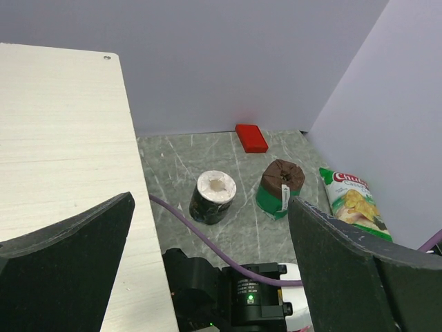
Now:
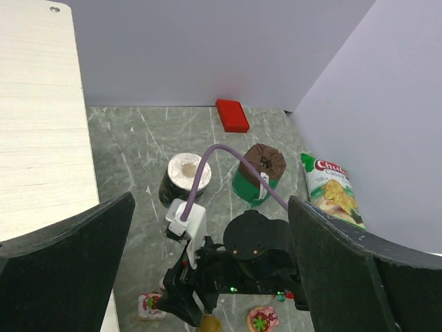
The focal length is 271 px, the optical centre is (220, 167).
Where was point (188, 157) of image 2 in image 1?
[214, 174]
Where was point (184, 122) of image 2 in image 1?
[207, 146]
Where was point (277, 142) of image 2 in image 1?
[296, 159]
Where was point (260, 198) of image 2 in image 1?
[283, 209]
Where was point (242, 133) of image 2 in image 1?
[261, 153]
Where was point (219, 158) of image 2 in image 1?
[242, 176]
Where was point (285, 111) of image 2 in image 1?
[301, 131]
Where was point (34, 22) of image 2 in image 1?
[94, 68]
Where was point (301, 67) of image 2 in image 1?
[312, 89]
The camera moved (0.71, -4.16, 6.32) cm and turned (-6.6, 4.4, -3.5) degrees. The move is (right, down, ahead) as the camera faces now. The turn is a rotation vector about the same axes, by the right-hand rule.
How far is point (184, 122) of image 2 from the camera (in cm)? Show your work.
Match in image 1: (207, 146)
Lens distortion: small
With the camera's turn undone = (207, 146) rotated by (6.6, -4.4, 3.5) degrees = (188, 113)
Disparity in y = 113 - 122 = -9 px, too small to triangulate
Estimated depth ~ 83.0 cm
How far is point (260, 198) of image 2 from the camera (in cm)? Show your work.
Match in image 1: (283, 209)
Lens distortion: small
With the camera's turn undone = (283, 209) rotated by (6.6, -4.4, 3.5) degrees = (259, 180)
Disparity in y = 180 - 198 = -18 px
Pixels from centre = 180 - 167 = 13 px
Depth = (focal length * move down - pixels from centre * move ahead) / disparity = (271 * (-4.16) - 13 * 6.32) / (-18) = (-1127.36 - 82.16) / (-18) = -1209.52 / (-18) = 67.2 cm
